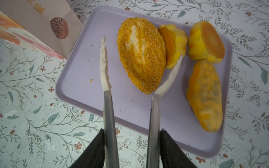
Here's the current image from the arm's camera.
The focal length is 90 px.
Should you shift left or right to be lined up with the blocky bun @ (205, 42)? Right.
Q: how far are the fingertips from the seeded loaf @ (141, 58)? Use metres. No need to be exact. Approx. 0.12 metres.
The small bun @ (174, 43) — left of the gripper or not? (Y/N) N.
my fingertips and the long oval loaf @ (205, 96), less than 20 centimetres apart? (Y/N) Y.
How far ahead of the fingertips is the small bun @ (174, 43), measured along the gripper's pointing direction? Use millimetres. Approx. 128 millimetres.
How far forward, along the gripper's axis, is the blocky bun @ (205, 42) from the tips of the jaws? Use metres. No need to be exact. Approx. 0.13 metres.
